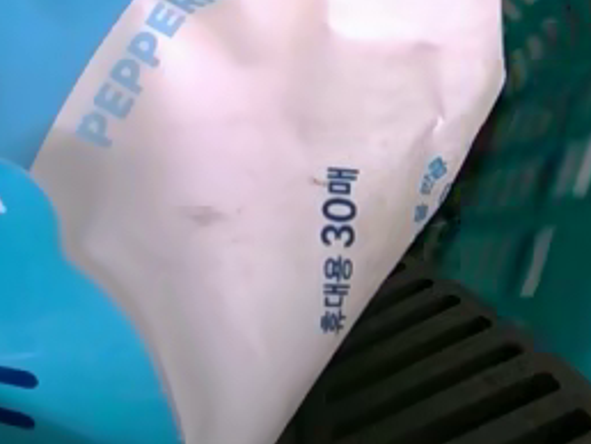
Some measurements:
Tell me the distance from the viewpoint to the point at 564,243. Reply in plain English. The depth is 28.1 cm.
What's nearer the camera in this picture, the point at 530,49 or the point at 347,413? Reply in plain English. Going with the point at 347,413.
Can you see whether the point at 404,287 or the point at 131,133 is farther from the camera? Reply in plain English. The point at 404,287.
The point at 5,349: less than 5 cm from camera? Yes or no? No.
